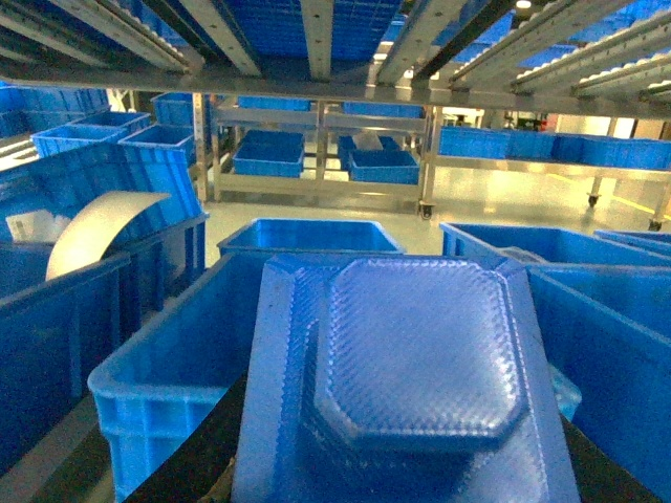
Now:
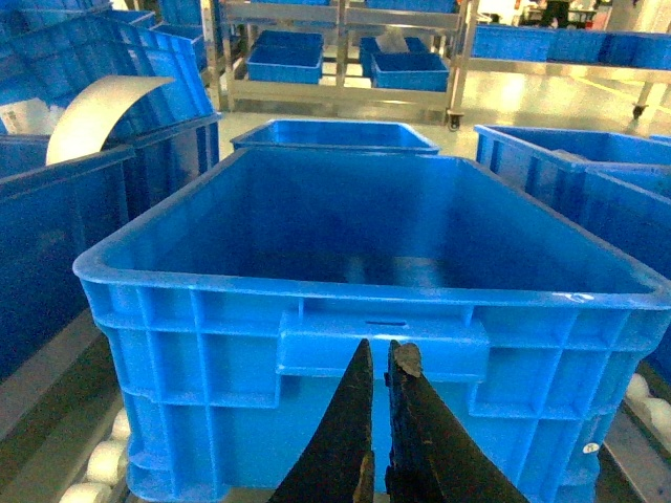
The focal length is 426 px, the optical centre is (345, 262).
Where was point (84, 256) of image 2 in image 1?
[96, 371]
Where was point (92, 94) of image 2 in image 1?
[96, 209]
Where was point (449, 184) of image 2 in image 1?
hidden
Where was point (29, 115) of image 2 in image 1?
[36, 224]
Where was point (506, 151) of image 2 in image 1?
[467, 248]
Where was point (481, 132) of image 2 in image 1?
[446, 230]
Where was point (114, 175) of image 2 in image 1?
[111, 279]
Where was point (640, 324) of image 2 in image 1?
hidden
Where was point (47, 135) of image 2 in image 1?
[51, 243]
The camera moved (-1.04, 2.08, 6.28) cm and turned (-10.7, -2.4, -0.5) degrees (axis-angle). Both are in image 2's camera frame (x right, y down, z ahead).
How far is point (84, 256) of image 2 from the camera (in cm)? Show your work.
Same point in image 1: (96, 371)
Lens distortion: small
Corrected for the turn = (96, 371) rotated by (10.7, 2.4, 0.5) degrees = (125, 286)
Disparity in x = 125 - 84 = 41 px
Pixels from centre = 125 - 345 = -220 px
Depth = (focal length * move right - pixels from centre * move ahead) / disparity = (426 * (-1.04) - (-220) * 6.28) / 41 = (-443.04 - (-1381.6)) / 41 = 938.56 / 41 = 22.9 cm
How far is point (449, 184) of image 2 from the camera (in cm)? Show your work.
Same point in image 1: hidden, so can't triangulate
Estimated depth ≈ 59.8 cm
